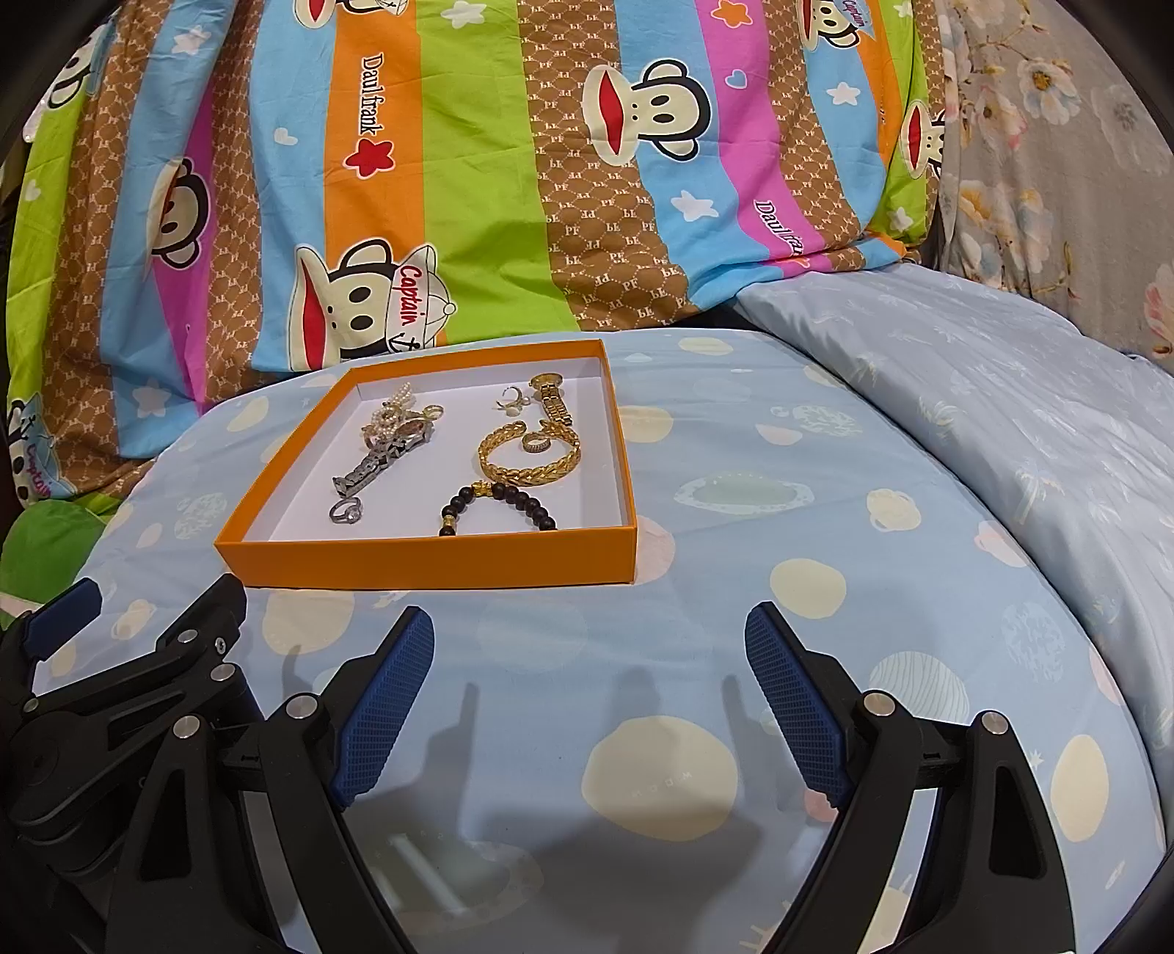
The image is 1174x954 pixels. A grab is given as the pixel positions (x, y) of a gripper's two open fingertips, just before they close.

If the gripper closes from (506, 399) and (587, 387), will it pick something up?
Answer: Yes

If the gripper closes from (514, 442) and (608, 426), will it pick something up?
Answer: No

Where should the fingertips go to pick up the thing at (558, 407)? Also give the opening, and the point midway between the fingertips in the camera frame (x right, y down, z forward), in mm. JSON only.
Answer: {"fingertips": [[513, 395], [588, 397]], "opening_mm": 55, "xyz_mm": [-28, -70, 317]}

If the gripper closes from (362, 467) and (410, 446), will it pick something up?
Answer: No

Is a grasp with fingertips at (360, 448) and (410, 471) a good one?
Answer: Yes

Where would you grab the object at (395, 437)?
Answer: [[328, 492], [437, 423]]

